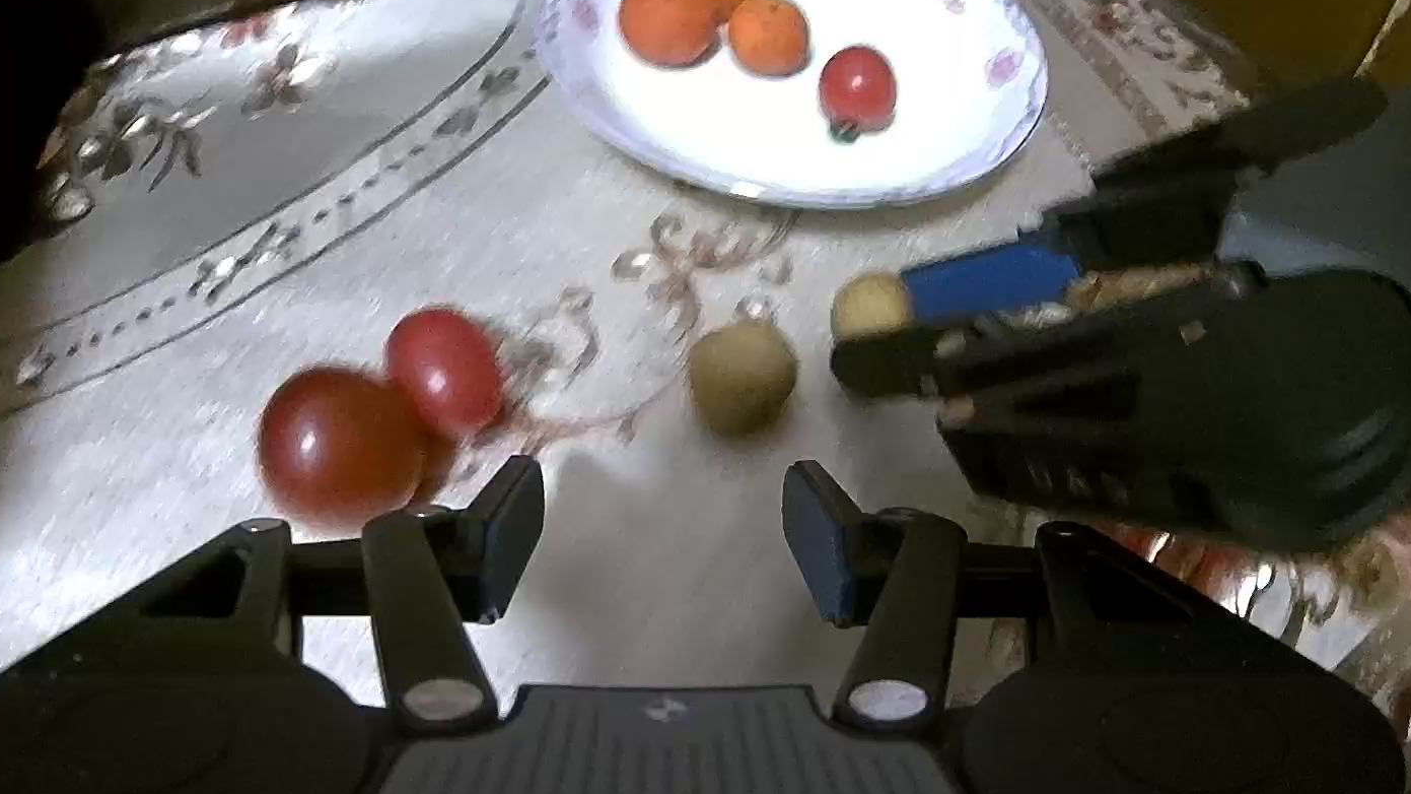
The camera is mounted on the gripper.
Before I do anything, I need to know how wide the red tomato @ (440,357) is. About 34 millimetres.
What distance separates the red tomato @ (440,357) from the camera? The depth is 178 millimetres.
